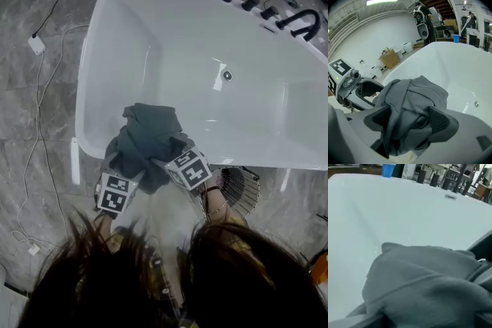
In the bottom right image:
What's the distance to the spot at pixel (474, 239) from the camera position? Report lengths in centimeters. About 104.6 centimeters.
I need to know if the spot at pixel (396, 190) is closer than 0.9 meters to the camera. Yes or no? Yes.
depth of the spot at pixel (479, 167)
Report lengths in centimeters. About 52.0 centimeters.
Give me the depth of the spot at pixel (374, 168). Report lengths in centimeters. About 221.5 centimeters.
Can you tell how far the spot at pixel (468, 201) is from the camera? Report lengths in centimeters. About 80.6 centimeters.
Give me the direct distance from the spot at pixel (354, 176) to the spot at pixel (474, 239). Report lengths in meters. About 1.130 meters.
